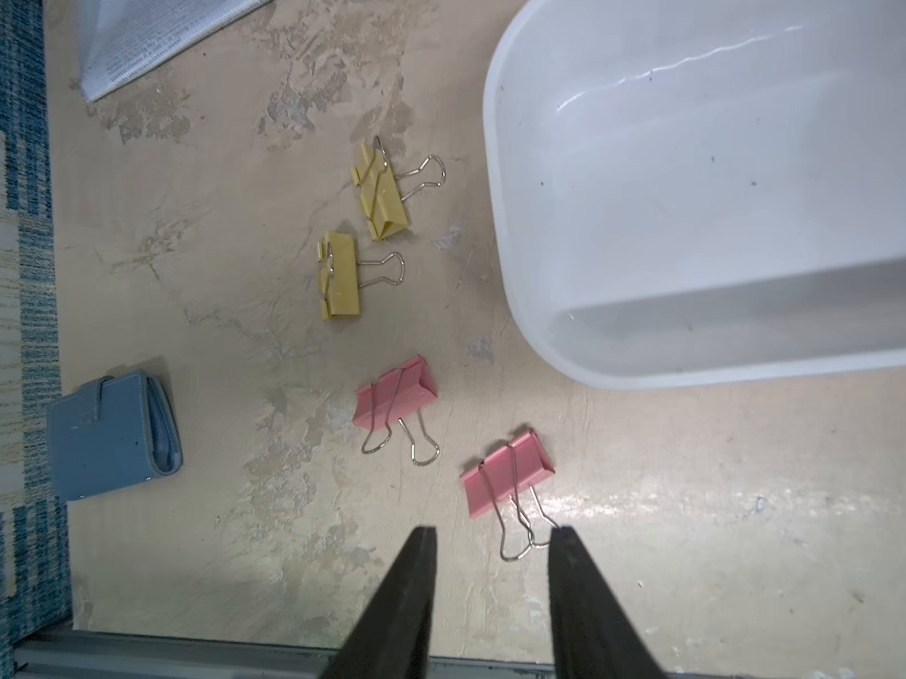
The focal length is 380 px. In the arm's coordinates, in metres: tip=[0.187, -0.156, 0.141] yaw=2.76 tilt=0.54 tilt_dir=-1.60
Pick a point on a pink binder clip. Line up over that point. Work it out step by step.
Pink binder clip: at (507, 474)
Spot straight below the gripper: (541, 429)
Error right in the picture ≈ -0.018 m
Error up in the picture ≈ -0.022 m
Picture right, in the arm's axes = (cos(yaw), sin(yaw)) = (cos(2.76), sin(2.76)) = (-0.928, 0.372)
Picture up, in the arm's axes = (-sin(yaw), cos(yaw)) = (-0.372, -0.928)
Move = error right × picture right + error up × picture up = -0.018 × (-0.928, 0.372) + (-0.022) × (-0.372, -0.928) = (0.025, 0.014) m
Target = tip + move = (0.187, -0.156) + (0.025, 0.014) = (0.212, -0.142) m
Distance to move = √(0.025² + 0.014²) = 0.029 m
Already lined up (within 0.02 m)? 0.029 ≥ 0.02, so no
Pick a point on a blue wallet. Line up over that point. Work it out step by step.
Blue wallet: at (113, 435)
Spot straight below the gripper: (541, 429)
Error right in the picture ≈ -0.310 m
Error up in the picture ≈ -0.014 m
Picture right, in the arm's axes = (cos(yaw), sin(yaw)) = (cos(2.76), sin(2.76)) = (-0.928, 0.372)
Picture up, in the arm's axes = (-sin(yaw), cos(yaw)) = (-0.372, -0.928)
Move = error right × picture right + error up × picture up = -0.310 × (-0.928, 0.372) + (-0.014) × (-0.372, -0.928) = (0.293, -0.102) m
Target = tip + move = (0.187, -0.156) + (0.293, -0.102) = (0.480, -0.258) m
Distance to move = √(0.293² + (-0.102)²) = 0.310 m
Already lined up (within 0.02 m)? 0.310 ≥ 0.02, so no
